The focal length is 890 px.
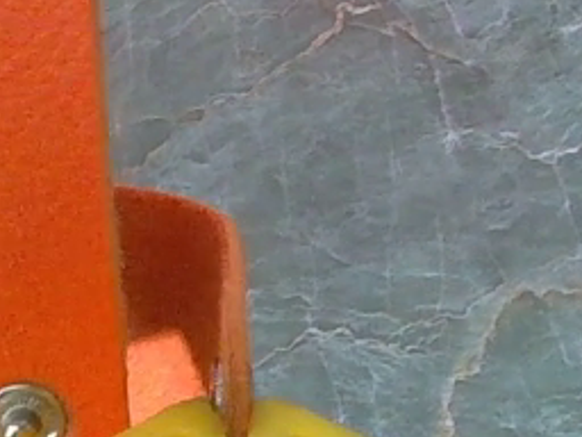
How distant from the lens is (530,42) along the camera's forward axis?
0.22 metres

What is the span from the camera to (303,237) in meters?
0.25

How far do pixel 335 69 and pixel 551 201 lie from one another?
0.241 ft

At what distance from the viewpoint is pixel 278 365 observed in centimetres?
24.3

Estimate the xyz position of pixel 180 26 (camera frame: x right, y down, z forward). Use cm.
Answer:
(-3.7, -6.4, 28.8)

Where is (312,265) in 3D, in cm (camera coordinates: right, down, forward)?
(0.5, 1.2, 24.2)

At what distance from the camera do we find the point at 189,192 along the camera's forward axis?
27.1 cm

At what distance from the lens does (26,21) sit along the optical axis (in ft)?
0.26

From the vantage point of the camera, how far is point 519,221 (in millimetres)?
214

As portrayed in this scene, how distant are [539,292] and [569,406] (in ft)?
0.08

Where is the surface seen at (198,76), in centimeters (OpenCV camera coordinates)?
(-2.9, -4.5, 27.9)

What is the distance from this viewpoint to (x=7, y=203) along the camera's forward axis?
85mm

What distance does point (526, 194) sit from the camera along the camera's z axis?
8.43 inches

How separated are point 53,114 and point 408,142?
0.526ft

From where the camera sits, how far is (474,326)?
0.706 feet
